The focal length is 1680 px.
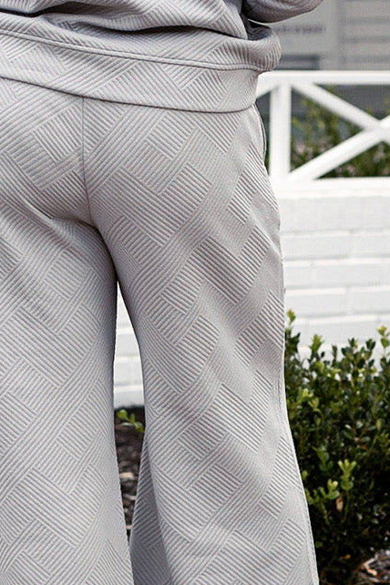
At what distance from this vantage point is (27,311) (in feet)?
8.13

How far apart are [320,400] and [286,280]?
76.9 inches

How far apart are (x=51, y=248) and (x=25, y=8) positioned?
1.17ft

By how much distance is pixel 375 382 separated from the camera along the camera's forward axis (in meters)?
3.82

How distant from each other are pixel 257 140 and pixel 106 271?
1.01 feet

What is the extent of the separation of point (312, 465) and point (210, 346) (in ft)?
3.81

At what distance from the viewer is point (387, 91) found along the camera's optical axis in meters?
6.67

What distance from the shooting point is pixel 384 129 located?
5.78m

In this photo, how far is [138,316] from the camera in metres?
2.54

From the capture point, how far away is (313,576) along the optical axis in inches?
108

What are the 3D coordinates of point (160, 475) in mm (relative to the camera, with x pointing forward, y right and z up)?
(2620, -53, -281)

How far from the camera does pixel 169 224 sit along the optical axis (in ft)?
8.06

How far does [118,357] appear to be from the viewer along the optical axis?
551 cm

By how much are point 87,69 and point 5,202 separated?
23 cm

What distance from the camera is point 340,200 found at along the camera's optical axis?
223 inches

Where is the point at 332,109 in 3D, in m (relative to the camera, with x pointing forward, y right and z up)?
(5.74, 0.47, 0.62)

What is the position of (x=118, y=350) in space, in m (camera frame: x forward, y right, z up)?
(5.57, -0.25, -0.19)

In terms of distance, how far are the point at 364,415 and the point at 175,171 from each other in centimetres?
147
